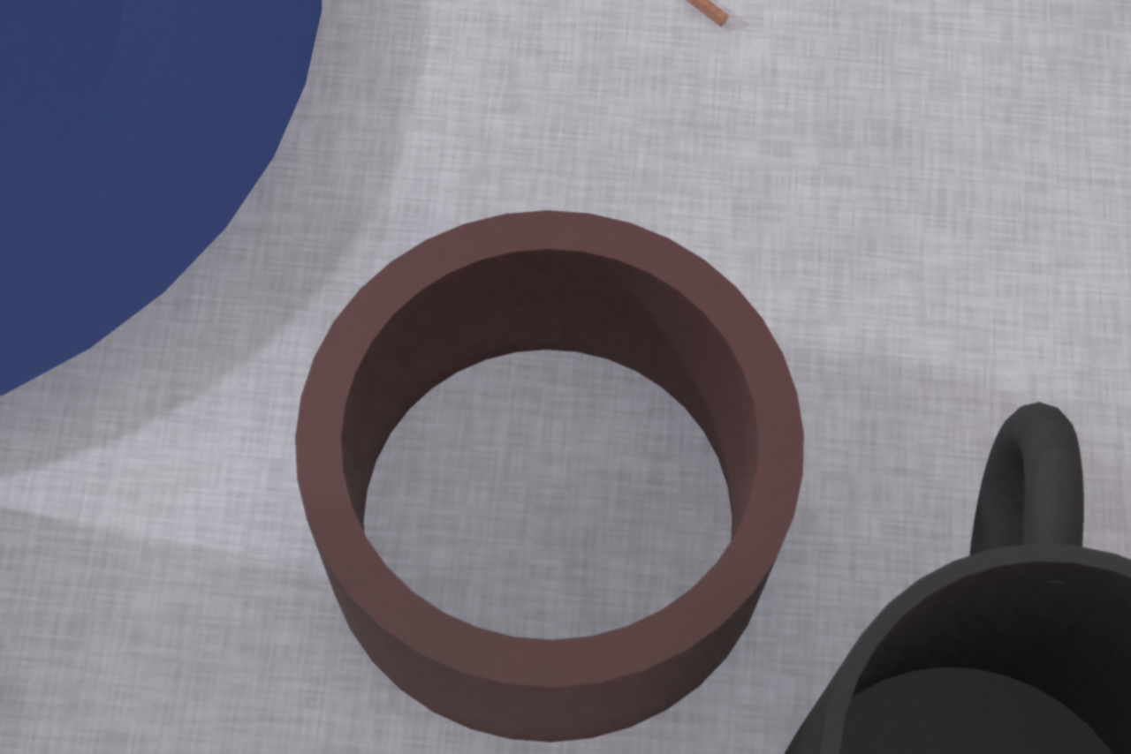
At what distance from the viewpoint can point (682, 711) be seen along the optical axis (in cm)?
35.6

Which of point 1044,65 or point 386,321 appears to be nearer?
point 386,321

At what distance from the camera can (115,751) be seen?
1.153ft

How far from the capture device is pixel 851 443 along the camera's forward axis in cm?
37.9

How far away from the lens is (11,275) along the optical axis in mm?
379

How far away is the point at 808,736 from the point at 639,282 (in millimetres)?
95

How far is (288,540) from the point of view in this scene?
1.209 feet

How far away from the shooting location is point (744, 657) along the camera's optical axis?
14.20 inches

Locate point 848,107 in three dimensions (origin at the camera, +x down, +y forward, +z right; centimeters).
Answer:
(-6.2, 41.1, 6.5)

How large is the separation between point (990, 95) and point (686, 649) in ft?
0.554

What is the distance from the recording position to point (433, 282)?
339 mm

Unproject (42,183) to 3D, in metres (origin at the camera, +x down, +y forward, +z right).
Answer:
(-0.042, 0.394, -0.114)

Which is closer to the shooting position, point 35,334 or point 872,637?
point 872,637

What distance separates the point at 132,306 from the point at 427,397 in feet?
0.209

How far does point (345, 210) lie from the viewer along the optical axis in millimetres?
398

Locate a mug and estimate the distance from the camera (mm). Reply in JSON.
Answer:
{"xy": [998, 628], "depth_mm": 328}

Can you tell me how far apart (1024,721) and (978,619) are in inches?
1.65
